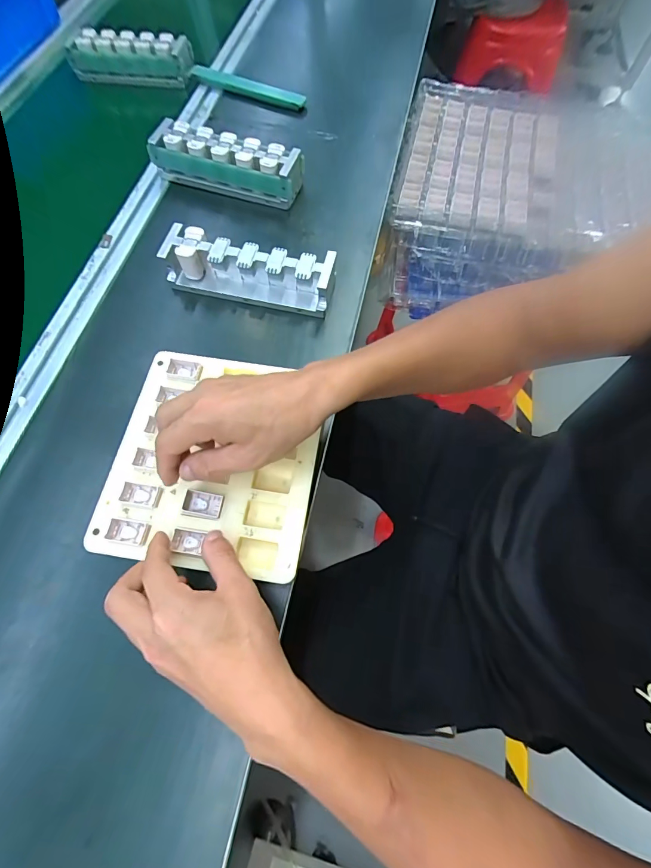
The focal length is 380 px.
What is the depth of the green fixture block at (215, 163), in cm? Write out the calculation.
Endpoints: (147, 144), (302, 181)
Real size ≈ 21.1 cm
Size in pixels = √((302 − 147)² + (181 − 144)²) = 159 px
Depth = focal length × real size ÷ size in pixels = 380 × 21.1 ÷ 159 = 50.4 cm
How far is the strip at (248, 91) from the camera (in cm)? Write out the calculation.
Endpoints: (190, 72), (305, 106)
Real size ≈ 19.0 cm
Size in pixels = √((305 − 190)² + (106 − 72)²) = 120 px
Depth = focal length × real size ÷ size in pixels = 380 × 19.0 ÷ 120 = 60.2 cm
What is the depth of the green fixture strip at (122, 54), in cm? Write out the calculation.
Endpoints: (66, 52), (194, 62)
Real size ≈ 21.1 cm
Size in pixels = √((194 − 66)² + (62 − 52)²) = 128 px
Depth = focal length × real size ÷ size in pixels = 380 × 21.1 ÷ 128 = 62.6 cm
